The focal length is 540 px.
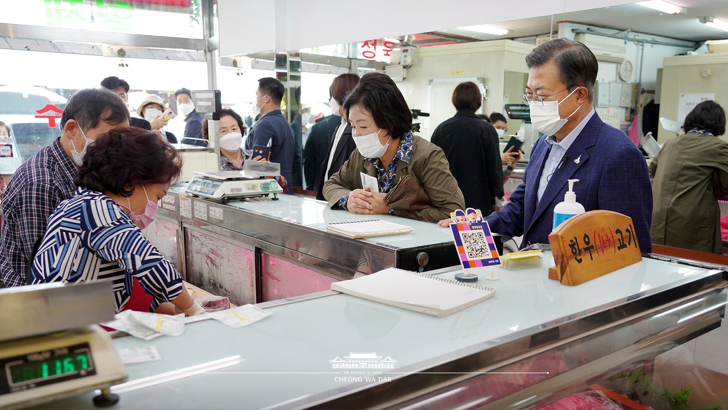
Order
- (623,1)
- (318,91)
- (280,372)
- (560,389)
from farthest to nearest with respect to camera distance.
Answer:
(318,91) > (623,1) > (560,389) > (280,372)

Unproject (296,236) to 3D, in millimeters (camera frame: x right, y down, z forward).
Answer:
(-270, 127, 2152)

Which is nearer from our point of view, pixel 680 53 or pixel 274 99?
pixel 680 53

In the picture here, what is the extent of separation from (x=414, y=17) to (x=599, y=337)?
406 cm

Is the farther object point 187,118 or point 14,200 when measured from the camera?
point 187,118

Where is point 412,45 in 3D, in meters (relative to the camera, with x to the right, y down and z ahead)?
(0.44, -1.45, 4.88)

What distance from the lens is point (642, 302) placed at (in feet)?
4.25

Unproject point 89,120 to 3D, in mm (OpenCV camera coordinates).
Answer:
(-1180, -362, 2307)

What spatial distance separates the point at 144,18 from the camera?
6848 millimetres

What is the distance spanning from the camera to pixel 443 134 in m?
4.26

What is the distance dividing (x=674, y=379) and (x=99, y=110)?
2.32 meters

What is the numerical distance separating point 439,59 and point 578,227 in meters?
3.57

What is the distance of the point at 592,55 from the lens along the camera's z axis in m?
2.02

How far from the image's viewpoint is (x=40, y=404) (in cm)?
71

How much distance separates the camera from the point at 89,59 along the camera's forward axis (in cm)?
656

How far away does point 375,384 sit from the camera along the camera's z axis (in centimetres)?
84

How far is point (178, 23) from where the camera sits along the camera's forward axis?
23.4ft

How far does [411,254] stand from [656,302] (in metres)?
0.70

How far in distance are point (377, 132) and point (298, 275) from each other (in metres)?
0.74

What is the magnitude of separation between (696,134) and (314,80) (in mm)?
3862

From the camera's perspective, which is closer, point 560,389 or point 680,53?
point 560,389

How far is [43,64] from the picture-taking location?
6242mm

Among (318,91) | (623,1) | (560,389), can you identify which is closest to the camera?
(560,389)
